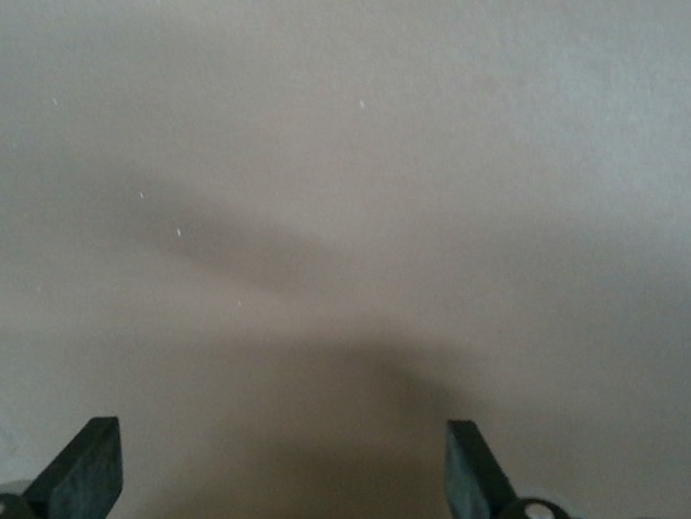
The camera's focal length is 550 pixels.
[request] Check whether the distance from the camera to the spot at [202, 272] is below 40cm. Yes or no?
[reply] Yes.
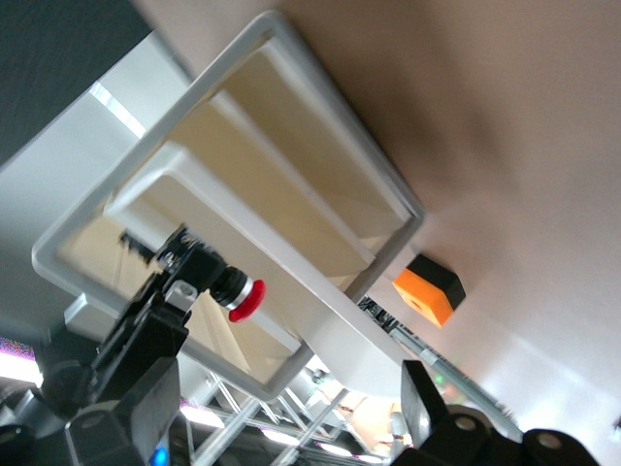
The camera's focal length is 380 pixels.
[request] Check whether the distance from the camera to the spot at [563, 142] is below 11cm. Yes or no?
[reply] No.
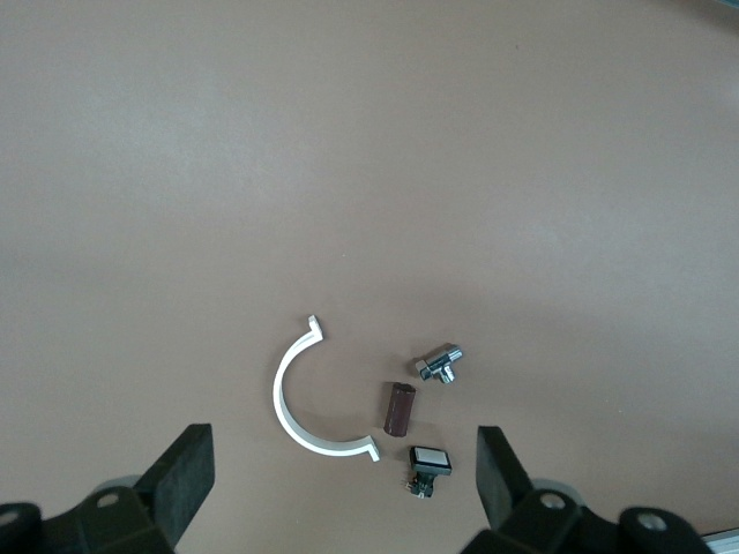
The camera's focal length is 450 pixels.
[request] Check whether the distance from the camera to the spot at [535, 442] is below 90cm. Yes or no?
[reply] Yes.
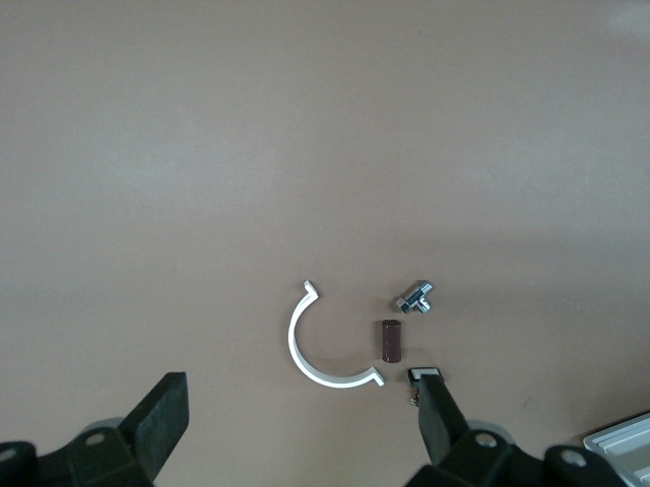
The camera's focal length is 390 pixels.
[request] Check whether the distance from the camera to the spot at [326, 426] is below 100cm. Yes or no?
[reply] Yes.
